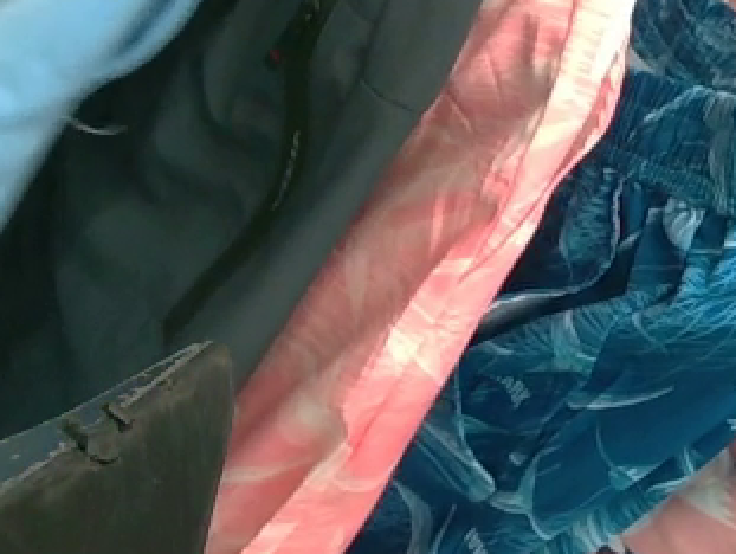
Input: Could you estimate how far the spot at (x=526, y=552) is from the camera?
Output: Approx. 37 centimetres.
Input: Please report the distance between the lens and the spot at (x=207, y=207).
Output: Approx. 37 centimetres.
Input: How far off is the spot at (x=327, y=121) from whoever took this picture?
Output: Approx. 30 centimetres.
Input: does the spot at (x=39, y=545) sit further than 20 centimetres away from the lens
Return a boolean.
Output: False
